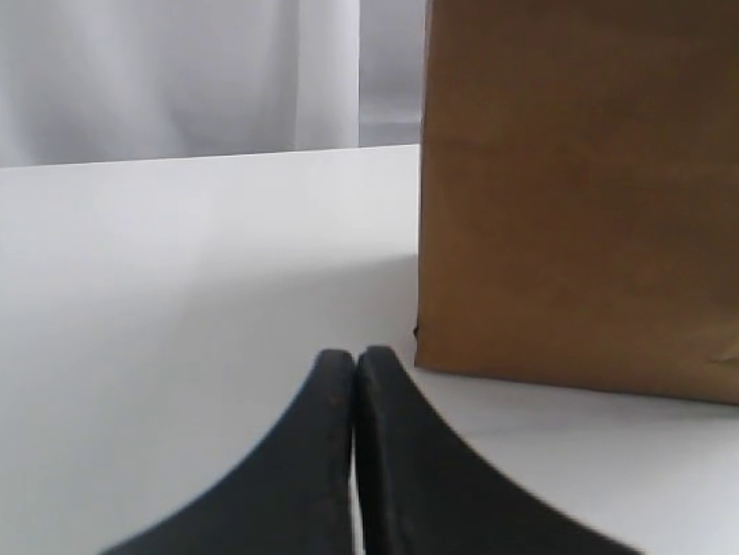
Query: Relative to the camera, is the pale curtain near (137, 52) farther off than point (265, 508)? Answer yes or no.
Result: Yes
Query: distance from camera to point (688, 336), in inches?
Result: Around 13.1 inches.
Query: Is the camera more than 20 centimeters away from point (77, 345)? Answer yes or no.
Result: Yes
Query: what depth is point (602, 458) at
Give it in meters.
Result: Depth: 0.338 meters.
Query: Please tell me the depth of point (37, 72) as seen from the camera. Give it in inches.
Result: Roughly 24.5 inches from the viewpoint.
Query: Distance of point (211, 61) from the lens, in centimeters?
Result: 63.7 centimeters.
